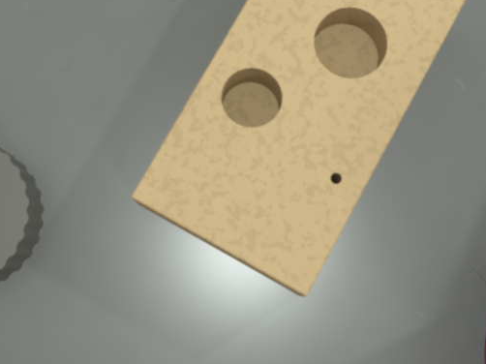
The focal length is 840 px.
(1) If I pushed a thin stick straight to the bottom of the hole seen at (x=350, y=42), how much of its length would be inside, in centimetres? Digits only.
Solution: 2
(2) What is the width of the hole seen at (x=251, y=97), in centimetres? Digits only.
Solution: 2
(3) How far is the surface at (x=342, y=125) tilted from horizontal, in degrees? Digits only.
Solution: 0
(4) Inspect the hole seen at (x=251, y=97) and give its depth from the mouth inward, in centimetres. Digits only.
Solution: 2
